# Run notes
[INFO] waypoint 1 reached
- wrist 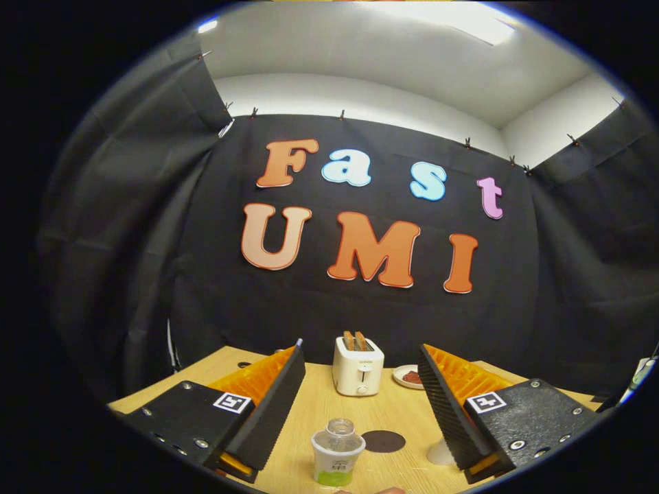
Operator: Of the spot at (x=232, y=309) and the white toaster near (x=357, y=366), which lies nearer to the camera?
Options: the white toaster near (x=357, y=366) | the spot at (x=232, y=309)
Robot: the white toaster near (x=357, y=366)
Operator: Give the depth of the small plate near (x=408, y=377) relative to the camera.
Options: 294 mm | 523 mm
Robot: 523 mm
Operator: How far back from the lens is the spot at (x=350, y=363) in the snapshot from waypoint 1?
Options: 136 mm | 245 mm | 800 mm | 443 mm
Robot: 443 mm
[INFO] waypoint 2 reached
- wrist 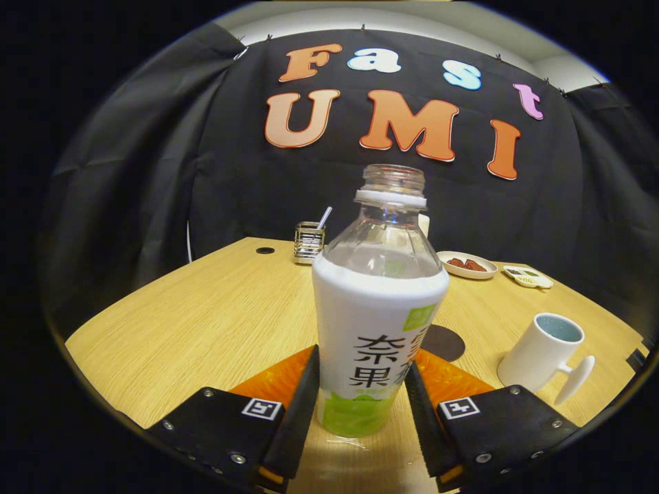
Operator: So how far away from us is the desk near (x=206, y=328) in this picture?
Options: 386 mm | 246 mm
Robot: 246 mm
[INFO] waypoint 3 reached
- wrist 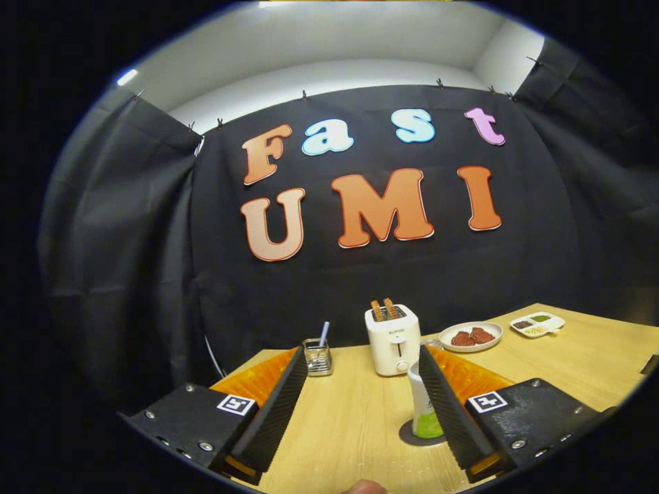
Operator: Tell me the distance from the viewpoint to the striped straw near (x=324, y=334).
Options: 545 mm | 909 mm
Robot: 545 mm
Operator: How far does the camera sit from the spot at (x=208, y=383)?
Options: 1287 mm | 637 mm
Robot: 637 mm
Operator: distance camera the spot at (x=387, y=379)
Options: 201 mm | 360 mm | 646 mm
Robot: 360 mm
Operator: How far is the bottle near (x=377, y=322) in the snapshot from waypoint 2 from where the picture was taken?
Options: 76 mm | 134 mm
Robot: 76 mm
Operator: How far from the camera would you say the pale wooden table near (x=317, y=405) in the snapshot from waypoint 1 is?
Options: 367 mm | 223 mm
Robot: 367 mm
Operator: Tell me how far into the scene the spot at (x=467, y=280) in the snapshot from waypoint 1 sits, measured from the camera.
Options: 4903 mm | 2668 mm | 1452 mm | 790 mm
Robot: 790 mm
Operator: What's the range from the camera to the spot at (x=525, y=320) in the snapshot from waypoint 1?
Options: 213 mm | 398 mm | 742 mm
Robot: 742 mm
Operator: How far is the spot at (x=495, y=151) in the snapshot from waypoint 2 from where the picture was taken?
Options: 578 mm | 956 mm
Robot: 578 mm
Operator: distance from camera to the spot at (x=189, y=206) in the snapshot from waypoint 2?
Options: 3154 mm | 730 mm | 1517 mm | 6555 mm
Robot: 730 mm
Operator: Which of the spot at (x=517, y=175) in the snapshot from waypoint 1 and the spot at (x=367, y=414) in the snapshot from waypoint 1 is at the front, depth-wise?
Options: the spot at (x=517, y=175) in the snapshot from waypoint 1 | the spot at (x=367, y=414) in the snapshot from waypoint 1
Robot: the spot at (x=367, y=414) in the snapshot from waypoint 1
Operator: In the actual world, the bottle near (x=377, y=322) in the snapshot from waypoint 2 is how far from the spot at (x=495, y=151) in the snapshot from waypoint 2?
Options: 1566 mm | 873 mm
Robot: 873 mm
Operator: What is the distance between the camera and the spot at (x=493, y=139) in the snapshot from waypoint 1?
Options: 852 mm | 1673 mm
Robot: 1673 mm
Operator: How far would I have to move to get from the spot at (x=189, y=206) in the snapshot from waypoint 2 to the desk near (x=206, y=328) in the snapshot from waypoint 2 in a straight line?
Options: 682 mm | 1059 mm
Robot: 682 mm
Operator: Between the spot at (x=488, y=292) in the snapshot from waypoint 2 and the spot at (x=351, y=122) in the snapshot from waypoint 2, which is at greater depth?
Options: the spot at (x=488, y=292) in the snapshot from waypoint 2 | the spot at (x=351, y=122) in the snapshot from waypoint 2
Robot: the spot at (x=351, y=122) in the snapshot from waypoint 2
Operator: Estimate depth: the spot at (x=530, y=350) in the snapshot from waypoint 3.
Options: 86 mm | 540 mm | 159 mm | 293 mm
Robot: 293 mm
